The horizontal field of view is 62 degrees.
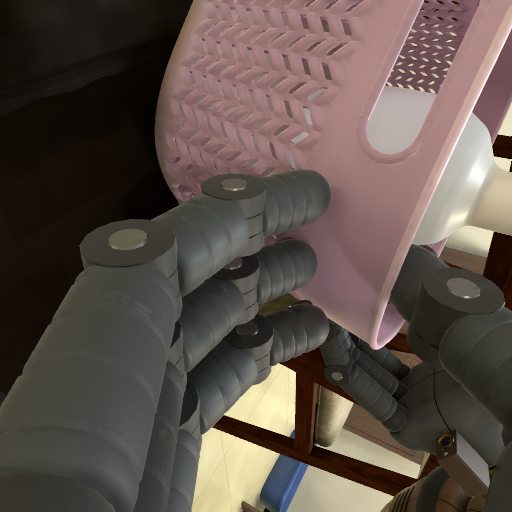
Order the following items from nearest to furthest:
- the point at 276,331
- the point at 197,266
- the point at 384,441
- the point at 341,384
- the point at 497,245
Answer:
the point at 197,266 < the point at 276,331 < the point at 341,384 < the point at 497,245 < the point at 384,441

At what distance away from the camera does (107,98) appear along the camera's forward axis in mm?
171

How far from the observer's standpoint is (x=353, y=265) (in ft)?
0.412

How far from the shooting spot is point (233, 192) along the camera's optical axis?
101 millimetres

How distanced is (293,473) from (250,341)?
2.716 meters

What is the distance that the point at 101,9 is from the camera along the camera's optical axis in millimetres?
157

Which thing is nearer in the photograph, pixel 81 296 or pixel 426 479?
pixel 81 296

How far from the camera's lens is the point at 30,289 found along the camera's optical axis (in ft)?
0.543

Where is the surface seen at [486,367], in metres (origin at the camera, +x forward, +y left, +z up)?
(0.092, -0.050, -0.024)

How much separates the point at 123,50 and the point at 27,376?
154mm

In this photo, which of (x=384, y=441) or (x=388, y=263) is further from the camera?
(x=384, y=441)

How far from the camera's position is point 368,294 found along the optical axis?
12.7 centimetres

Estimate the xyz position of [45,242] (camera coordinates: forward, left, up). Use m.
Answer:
(0.165, 0.082, 0.005)

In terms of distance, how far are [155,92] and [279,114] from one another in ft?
0.288

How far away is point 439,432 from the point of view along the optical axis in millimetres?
268

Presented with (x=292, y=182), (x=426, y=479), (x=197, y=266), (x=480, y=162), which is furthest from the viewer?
(x=426, y=479)

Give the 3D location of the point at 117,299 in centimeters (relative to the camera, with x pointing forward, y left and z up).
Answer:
(6.5, 2.1, -0.7)

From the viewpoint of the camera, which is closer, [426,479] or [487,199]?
[487,199]

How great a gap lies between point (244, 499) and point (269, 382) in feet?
2.352

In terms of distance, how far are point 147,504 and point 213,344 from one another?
44 mm

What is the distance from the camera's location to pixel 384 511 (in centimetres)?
43.4

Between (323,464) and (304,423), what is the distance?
0.572 ft

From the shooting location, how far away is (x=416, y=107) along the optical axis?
0.768 feet
